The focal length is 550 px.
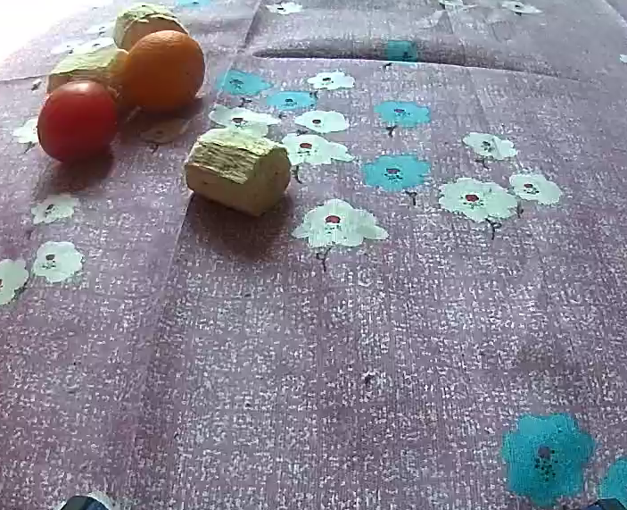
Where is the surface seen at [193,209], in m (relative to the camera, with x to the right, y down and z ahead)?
(-0.039, -0.016, 0.177)

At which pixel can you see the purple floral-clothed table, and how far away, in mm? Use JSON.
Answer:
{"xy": [345, 303], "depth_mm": 147}

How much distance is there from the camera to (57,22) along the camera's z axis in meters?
0.340

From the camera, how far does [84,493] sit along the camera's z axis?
0.363ft

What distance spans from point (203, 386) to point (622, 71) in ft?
0.923

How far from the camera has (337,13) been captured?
0.305 m

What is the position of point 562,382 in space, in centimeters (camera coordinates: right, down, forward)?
(6.3, 3.1, 12.7)

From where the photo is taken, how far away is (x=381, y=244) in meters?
0.163

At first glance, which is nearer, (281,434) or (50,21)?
(281,434)

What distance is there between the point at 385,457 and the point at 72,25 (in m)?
0.349

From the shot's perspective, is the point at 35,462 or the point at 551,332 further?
the point at 551,332

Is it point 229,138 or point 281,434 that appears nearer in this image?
point 281,434

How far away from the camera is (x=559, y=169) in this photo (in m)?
0.194

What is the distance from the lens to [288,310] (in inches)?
5.79

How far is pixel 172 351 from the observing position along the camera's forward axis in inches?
5.44

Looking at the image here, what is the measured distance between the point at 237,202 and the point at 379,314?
0.188 feet

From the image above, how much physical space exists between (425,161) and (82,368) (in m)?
0.134

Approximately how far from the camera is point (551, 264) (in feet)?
0.515
